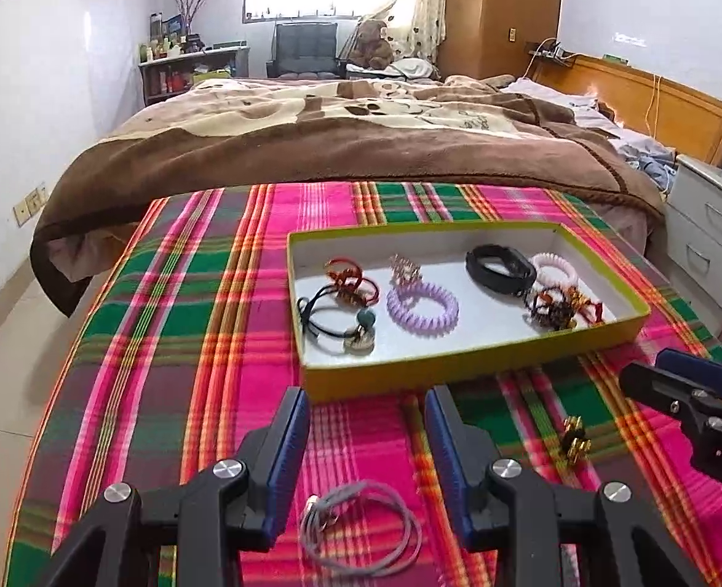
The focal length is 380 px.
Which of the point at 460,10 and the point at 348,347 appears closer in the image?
the point at 348,347

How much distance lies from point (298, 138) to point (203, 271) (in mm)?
592

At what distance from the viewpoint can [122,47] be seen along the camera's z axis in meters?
1.65

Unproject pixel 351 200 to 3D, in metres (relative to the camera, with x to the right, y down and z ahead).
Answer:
(-0.011, -0.110, 0.437)

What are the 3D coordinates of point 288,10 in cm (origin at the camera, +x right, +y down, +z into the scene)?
(-57.6, -218.1, 228.0)

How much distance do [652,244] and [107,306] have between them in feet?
4.38

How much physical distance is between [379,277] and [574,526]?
0.27 meters

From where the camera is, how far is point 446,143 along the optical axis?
34.12 inches

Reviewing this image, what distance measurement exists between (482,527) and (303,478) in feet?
0.45

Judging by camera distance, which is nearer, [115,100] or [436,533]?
[436,533]

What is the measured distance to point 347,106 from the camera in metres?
1.06

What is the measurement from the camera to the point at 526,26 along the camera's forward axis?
176.7cm

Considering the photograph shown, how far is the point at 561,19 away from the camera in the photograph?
1698 millimetres

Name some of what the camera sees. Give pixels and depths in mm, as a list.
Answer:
- plaid cloth [178,336]: 252 mm

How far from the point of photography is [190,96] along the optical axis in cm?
109.6

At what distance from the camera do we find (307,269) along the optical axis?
1.050 ft

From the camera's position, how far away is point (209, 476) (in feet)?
0.24

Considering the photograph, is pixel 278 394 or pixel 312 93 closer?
pixel 278 394
